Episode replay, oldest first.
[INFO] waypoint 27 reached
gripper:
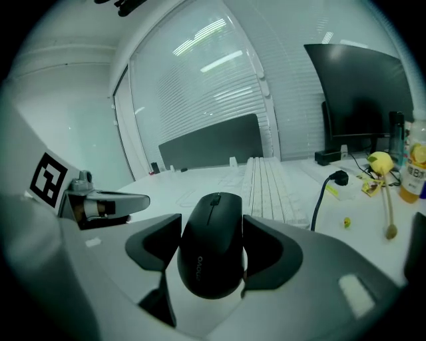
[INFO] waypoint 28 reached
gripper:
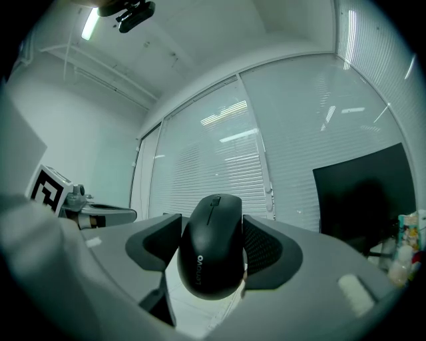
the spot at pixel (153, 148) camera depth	1489 millimetres.
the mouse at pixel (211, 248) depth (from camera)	76 millimetres.
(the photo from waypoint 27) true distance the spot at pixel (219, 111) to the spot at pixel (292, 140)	403 millimetres.
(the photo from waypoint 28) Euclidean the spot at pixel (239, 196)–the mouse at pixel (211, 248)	517 millimetres.
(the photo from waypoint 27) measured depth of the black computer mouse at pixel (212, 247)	74 millimetres.
